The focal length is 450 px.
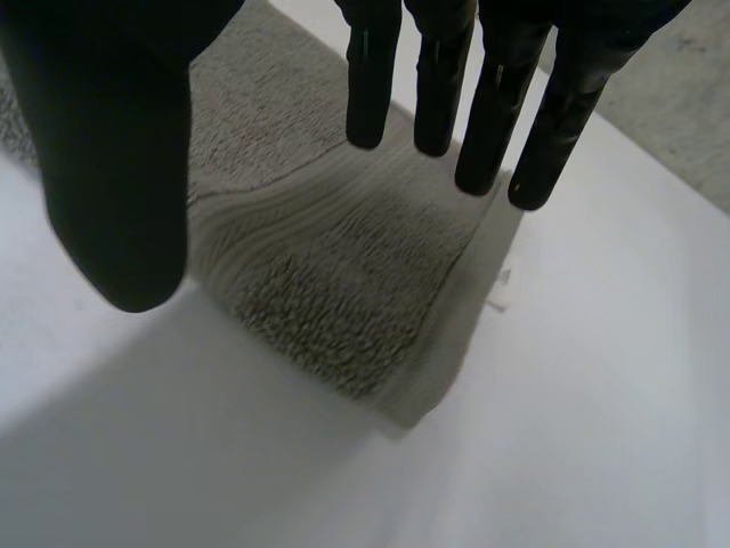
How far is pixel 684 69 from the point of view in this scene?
1.657 feet

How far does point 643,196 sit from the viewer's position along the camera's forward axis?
45.0cm

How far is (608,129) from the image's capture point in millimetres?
547

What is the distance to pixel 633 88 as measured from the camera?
0.54 m

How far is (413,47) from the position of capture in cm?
42.7

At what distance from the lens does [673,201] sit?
0.48m

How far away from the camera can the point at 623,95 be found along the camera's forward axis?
0.55 m

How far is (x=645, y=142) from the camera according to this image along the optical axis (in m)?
0.56
